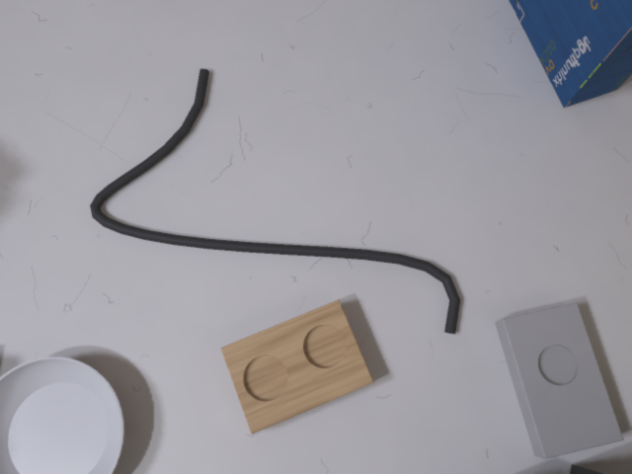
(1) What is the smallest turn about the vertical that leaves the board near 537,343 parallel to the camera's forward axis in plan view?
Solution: about 10°
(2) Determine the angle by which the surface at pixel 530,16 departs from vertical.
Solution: about 0°
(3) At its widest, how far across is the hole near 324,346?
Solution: about 2 centimetres
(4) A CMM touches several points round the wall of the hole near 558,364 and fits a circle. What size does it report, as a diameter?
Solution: about 2 centimetres
